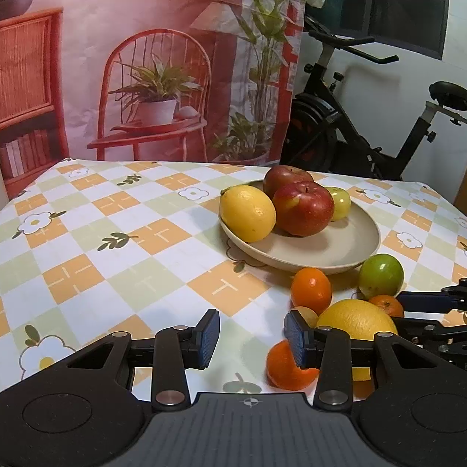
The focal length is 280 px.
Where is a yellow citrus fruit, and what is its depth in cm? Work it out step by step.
Position in the image: (248, 211)
Endpoints: (225, 190), (269, 233)
Apparent size = sqrt((269 - 225)**2 + (233 - 190)**2) = 62 px
Actual size ~ 6.3 cm
Distance = focal length * actual size / apparent size = 280 * 6.3 / 62 = 28.5 cm
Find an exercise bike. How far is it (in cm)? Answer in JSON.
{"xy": [317, 116], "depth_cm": 122.8}
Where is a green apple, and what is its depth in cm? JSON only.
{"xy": [342, 201], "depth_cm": 34.1}
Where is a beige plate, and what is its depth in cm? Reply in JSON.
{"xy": [350, 239], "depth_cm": 32.9}
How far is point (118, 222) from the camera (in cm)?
31.4
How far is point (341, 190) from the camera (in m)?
0.35
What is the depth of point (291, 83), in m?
1.14
